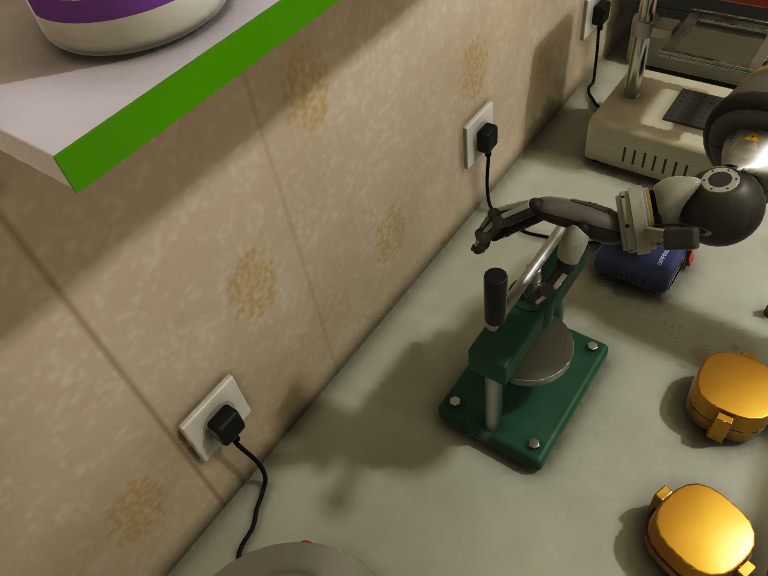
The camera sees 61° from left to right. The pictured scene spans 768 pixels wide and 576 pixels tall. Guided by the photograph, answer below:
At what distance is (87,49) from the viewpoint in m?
0.323

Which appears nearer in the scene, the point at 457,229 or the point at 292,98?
the point at 292,98

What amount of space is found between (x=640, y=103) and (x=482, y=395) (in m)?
0.646

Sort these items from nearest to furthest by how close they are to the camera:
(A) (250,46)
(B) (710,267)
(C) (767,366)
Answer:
(A) (250,46)
(C) (767,366)
(B) (710,267)

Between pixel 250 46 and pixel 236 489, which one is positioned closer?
pixel 250 46

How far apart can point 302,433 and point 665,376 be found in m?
0.526

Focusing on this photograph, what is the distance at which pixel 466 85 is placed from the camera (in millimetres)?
985

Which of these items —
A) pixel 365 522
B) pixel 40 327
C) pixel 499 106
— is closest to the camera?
pixel 40 327

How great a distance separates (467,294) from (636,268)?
0.264 meters

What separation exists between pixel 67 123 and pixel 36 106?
0.090 feet

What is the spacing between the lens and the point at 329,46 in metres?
0.697

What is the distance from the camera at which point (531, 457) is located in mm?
839

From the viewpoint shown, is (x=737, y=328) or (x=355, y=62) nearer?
(x=355, y=62)

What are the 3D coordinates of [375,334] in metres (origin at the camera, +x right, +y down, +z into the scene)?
(-0.014, 0.074, 1.034)

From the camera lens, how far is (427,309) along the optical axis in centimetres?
105.4

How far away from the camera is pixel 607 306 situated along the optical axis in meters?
1.015

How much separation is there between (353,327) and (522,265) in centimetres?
31.5

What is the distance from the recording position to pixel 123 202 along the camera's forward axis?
21.93 inches

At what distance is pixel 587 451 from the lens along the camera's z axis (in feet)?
2.838

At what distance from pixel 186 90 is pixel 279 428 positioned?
0.675m

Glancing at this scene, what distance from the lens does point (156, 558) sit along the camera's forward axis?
31.41 inches

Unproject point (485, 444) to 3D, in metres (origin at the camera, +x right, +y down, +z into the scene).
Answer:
(0.139, 0.215, 0.889)

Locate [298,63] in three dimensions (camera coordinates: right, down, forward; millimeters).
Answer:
(-88, -232, 668)
